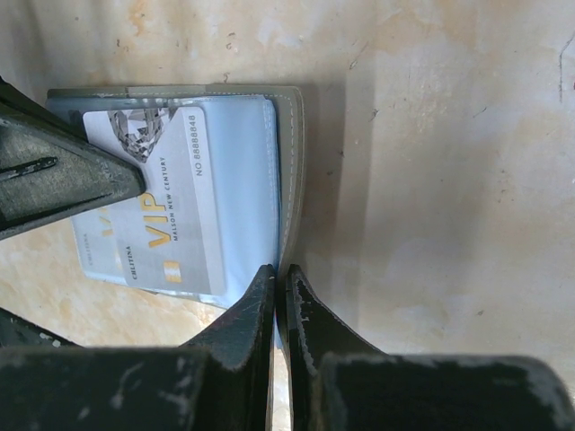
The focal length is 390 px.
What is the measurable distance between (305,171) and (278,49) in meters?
0.044

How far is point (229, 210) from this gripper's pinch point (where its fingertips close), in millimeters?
33

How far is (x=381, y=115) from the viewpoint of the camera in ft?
0.412

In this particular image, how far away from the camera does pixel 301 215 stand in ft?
0.497

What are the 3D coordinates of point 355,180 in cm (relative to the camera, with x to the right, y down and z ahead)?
(2.4, -1.2, 13.7)

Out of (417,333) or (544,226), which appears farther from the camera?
(417,333)

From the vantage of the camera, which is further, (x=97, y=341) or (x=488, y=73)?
(x=97, y=341)

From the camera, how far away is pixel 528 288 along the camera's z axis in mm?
119

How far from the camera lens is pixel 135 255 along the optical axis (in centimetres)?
19.2

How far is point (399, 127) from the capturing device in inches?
4.87

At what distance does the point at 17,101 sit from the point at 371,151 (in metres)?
0.150

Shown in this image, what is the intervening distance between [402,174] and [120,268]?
0.147 meters

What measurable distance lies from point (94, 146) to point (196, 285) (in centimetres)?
7.5

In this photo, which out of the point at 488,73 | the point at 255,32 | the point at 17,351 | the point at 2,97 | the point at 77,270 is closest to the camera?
the point at 17,351

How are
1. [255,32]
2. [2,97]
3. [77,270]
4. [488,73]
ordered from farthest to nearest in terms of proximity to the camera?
1. [77,270]
2. [2,97]
3. [255,32]
4. [488,73]

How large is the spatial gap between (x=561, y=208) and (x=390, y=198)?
49 mm

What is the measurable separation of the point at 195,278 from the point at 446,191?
0.382ft

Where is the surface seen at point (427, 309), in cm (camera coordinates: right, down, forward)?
(5.0, 3.4, 13.8)

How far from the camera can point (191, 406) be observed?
3.1 cm

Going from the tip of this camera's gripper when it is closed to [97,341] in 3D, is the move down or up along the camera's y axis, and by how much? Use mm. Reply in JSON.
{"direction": "down", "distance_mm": 66}

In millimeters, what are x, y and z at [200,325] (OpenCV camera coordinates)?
(-46, 58, 207)

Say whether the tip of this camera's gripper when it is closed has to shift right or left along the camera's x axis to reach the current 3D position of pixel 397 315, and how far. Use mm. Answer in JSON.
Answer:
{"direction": "right", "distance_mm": 43}

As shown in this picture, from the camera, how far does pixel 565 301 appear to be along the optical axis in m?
0.115

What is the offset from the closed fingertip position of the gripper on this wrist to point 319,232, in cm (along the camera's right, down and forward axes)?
(1.4, -1.5, 0.2)

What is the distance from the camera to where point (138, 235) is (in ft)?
0.609

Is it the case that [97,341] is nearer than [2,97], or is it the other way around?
[2,97]

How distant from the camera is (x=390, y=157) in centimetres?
12.8
